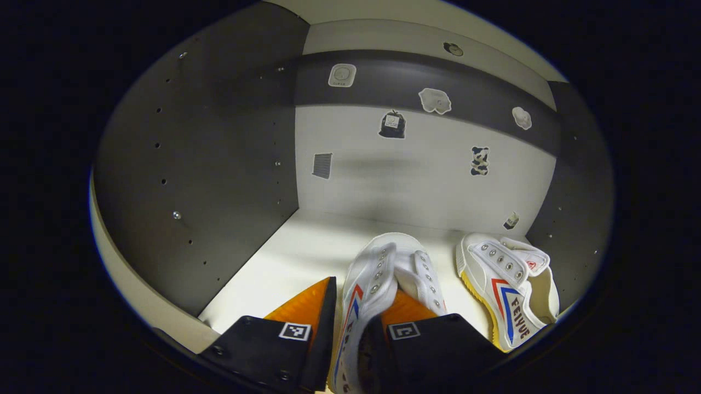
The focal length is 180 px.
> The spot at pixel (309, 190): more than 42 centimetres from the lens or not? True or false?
False
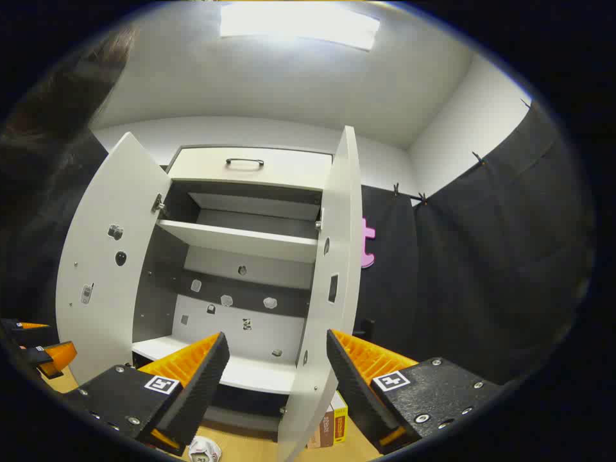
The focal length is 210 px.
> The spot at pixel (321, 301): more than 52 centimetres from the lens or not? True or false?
False
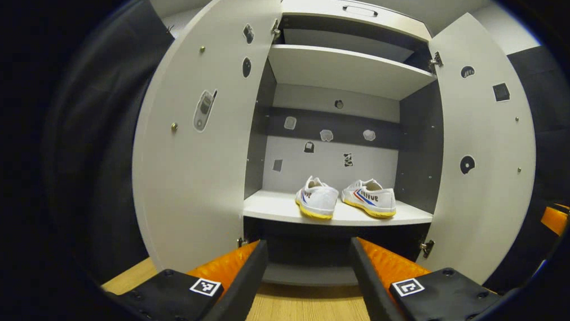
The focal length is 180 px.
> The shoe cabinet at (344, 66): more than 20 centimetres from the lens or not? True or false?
True
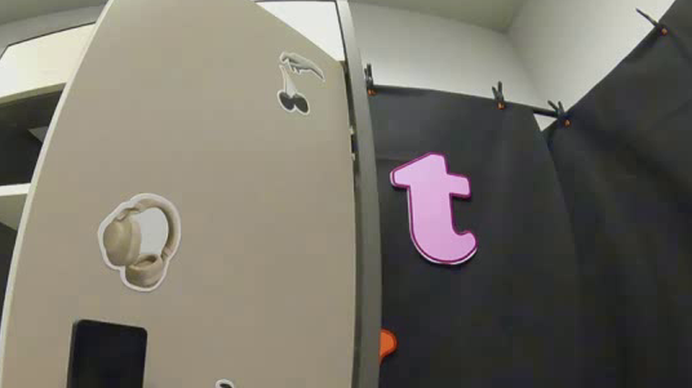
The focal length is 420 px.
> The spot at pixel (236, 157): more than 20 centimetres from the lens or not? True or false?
True
